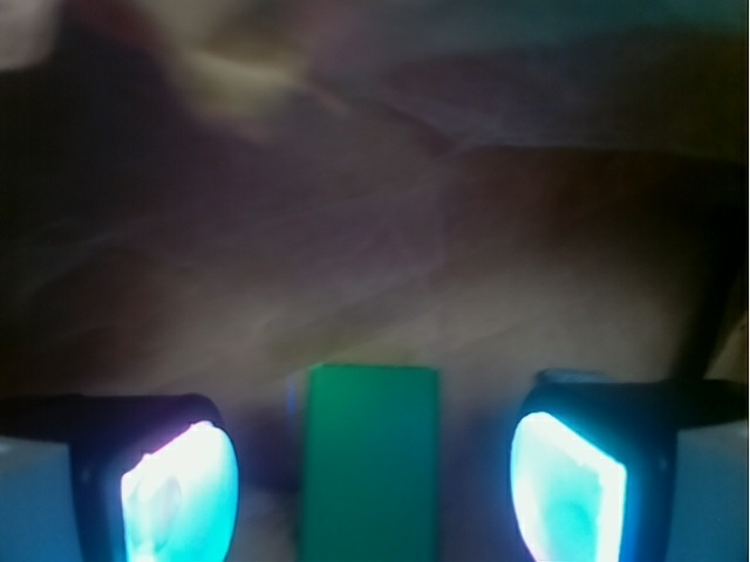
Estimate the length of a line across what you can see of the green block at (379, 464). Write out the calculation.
Real span ≈ 2.8 cm
Opposite edges: (305, 463), (437, 465)
Span in the image = √((437 - 305)² + (465 - 463)²) = 132 px
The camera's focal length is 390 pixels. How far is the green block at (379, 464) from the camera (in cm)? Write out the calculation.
Depth = focal length · real span / span in the image = 390 · 2.8 / 132 = 8.3 cm
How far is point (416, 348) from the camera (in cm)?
9.5
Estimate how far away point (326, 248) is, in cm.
9.3
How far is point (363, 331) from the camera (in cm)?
9.4
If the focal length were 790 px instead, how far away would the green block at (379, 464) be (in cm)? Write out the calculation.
Depth = focal length · real span / span in the image = 790 · 2.8 / 132 = 16.8 cm
